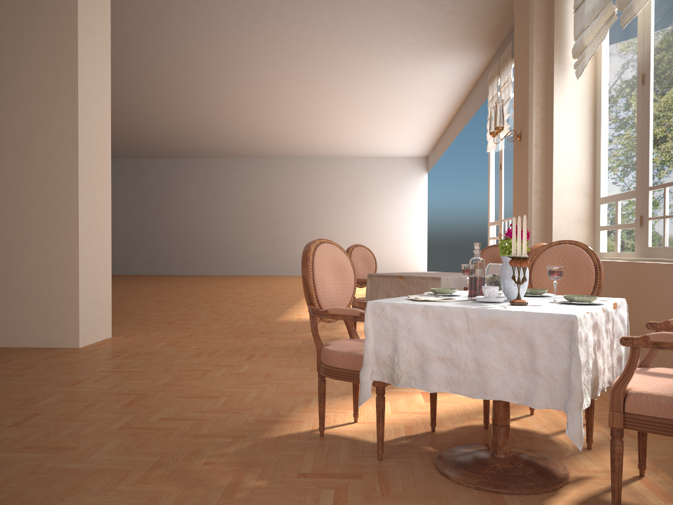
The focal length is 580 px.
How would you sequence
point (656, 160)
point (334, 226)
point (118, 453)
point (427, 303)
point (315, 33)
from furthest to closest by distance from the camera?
1. point (334, 226)
2. point (315, 33)
3. point (656, 160)
4. point (118, 453)
5. point (427, 303)

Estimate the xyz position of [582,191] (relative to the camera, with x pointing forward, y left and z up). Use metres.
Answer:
(4.97, -2.10, 0.58)

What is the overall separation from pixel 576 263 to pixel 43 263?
4.40m

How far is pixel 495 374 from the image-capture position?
1938 mm

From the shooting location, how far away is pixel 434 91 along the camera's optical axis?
1150 centimetres

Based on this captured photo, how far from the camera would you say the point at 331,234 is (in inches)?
776

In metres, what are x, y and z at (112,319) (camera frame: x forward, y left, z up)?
(7.23, 2.78, -0.75)

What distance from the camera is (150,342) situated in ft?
18.0

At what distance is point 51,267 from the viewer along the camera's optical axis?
5162 millimetres

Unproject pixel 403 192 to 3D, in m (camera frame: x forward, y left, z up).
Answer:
(19.54, -2.24, 2.23)

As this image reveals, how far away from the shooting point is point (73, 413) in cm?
309

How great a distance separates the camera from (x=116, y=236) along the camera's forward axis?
20.1 meters

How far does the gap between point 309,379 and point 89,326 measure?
2528mm

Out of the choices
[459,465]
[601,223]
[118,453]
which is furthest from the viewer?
[601,223]

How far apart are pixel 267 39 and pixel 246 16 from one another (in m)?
0.89

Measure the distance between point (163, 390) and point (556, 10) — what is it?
14.3 ft

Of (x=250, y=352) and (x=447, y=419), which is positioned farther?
(x=250, y=352)

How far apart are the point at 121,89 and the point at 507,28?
7364 millimetres

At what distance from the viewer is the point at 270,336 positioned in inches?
232

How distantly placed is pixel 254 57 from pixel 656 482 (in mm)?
8749

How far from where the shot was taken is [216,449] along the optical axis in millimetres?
2551

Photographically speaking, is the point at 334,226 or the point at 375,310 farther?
the point at 334,226
